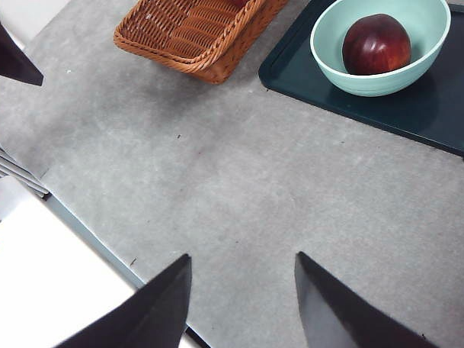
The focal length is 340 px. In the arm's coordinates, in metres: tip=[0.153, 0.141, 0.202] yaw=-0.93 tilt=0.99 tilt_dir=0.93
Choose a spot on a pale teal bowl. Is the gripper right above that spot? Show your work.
Pale teal bowl: pixel (426, 18)
Going straight down, the gripper lands at: (332, 336)
Error right in the image ≈ 0.129 m
Error up in the image ≈ 0.263 m
Image right, in the arm's axes = (cos(yaw), sin(yaw)) = (cos(-0.93), sin(-0.93)) = (0.598, -0.802)
Image up, in the arm's axes = (-sin(yaw), cos(yaw)) = (0.802, 0.598)
Move = error right × image right + error up × image up = 0.129 × (0.598, -0.802) + 0.263 × (0.802, 0.598) = (0.288, 0.054) m
Target = tip + move = (0.153, 0.141) + (0.288, 0.054) = (0.441, 0.195) m
Distance to move = √(0.288² + 0.054²) = 0.293 m
Lined up (within 0.02 m)? 0.293 ≥ 0.02, so no
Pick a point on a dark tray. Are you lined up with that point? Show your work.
Dark tray: pixel (434, 112)
Going straight down, the gripper lands at: (332, 336)
Error right in the image ≈ 0.117 m
Error up in the image ≈ 0.184 m
Image right, in the arm's axes = (cos(yaw), sin(yaw)) = (cos(-0.93), sin(-0.93)) = (0.598, -0.802)
Image up, in the arm's axes = (-sin(yaw), cos(yaw)) = (0.802, 0.598)
Move = error right × image right + error up × image up = 0.117 × (0.598, -0.802) + 0.184 × (0.802, 0.598) = (0.218, 0.016) m
Target = tip + move = (0.153, 0.141) + (0.218, 0.016) = (0.371, 0.157) m
Distance to move = √(0.218² + 0.016²) = 0.219 m
Lined up (within 0.02 m)? 0.219 ≥ 0.02, so no
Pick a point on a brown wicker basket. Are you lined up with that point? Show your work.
Brown wicker basket: pixel (200, 38)
Going straight down, the gripper lands at: (332, 336)
Error right in the image ≈ -0.128 m
Error up in the image ≈ 0.386 m
Image right, in the arm's axes = (cos(yaw), sin(yaw)) = (cos(-0.93), sin(-0.93)) = (0.598, -0.802)
Image up, in the arm's axes = (-sin(yaw), cos(yaw)) = (0.802, 0.598)
Move = error right × image right + error up × image up = -0.128 × (0.598, -0.802) + 0.386 × (0.802, 0.598) = (0.233, 0.333) m
Target = tip + move = (0.153, 0.141) + (0.233, 0.333) = (0.386, 0.474) m
Distance to move = √(0.233² + 0.333²) = 0.406 m
Lined up (within 0.02 m)? 0.406 ≥ 0.02, so no
